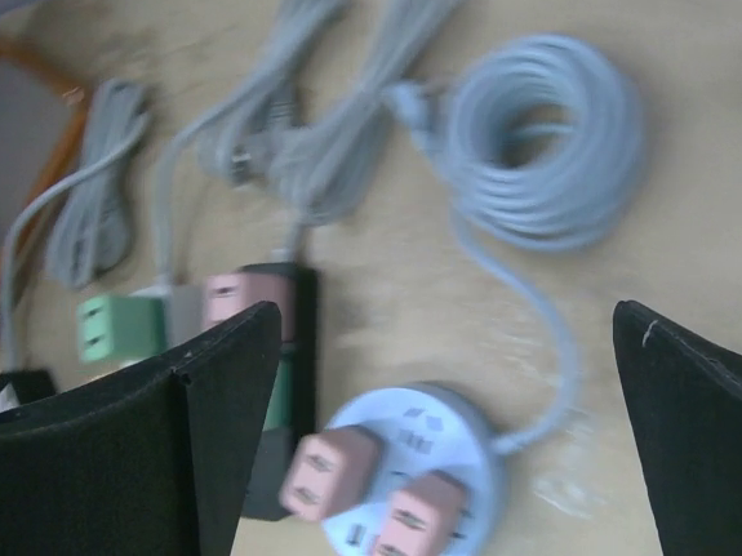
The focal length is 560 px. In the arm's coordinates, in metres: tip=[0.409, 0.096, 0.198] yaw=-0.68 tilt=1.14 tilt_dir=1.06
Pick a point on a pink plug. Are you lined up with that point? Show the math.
Pink plug: at (425, 505)
Going straight down, the gripper lands at: (567, 347)
Gap right in the picture ≈ -0.057 m
Gap up in the picture ≈ -0.074 m
Picture right, in the arm's axes = (cos(yaw), sin(yaw)) = (cos(-0.68), sin(-0.68)) = (0.778, -0.629)
Picture up, in the arm's axes = (-sin(yaw), cos(yaw)) = (0.629, 0.778)
Move = gap right * picture right + gap up * picture up = -0.057 * (0.778, -0.629) + (-0.074) * (0.629, 0.778) = (-0.091, -0.022) m
New position = tip + move = (0.409, 0.096) + (-0.091, -0.022) = (0.318, 0.074) m
Distance to move = sqrt((-0.091)^2 + (-0.022)^2) = 0.094 m
Lined up (within 0.02 m)? 0.094 >= 0.02, so no
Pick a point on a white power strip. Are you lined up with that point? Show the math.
White power strip: at (432, 427)
Going straight down, the gripper lands at: (567, 347)
Gap right in the picture ≈ -0.071 m
Gap up in the picture ≈ -0.044 m
Picture right, in the arm's axes = (cos(yaw), sin(yaw)) = (cos(-0.68), sin(-0.68)) = (0.778, -0.629)
Picture up, in the arm's axes = (-sin(yaw), cos(yaw)) = (0.629, 0.778)
Move = gap right * picture right + gap up * picture up = -0.071 * (0.778, -0.629) + (-0.044) * (0.629, 0.778) = (-0.083, 0.010) m
New position = tip + move = (0.409, 0.096) + (-0.083, 0.010) = (0.326, 0.106) m
Distance to move = sqrt((-0.083)^2 + 0.010^2) = 0.084 m
Lined up (within 0.02 m)? 0.084 >= 0.02, so no
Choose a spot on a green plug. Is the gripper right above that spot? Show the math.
Green plug: at (121, 320)
Going straight down, the gripper lands at: (567, 347)
Gap right in the picture ≈ -0.267 m
Gap up in the picture ≈ 0.019 m
Picture right, in the arm's axes = (cos(yaw), sin(yaw)) = (cos(-0.68), sin(-0.68)) = (0.778, -0.629)
Picture up, in the arm's axes = (-sin(yaw), cos(yaw)) = (0.629, 0.778)
Move = gap right * picture right + gap up * picture up = -0.267 * (0.778, -0.629) + 0.019 * (0.629, 0.778) = (-0.196, 0.183) m
New position = tip + move = (0.409, 0.096) + (-0.196, 0.183) = (0.213, 0.279) m
Distance to move = sqrt((-0.196)^2 + 0.183^2) = 0.268 m
Lined up (within 0.02 m)? 0.268 >= 0.02, so no
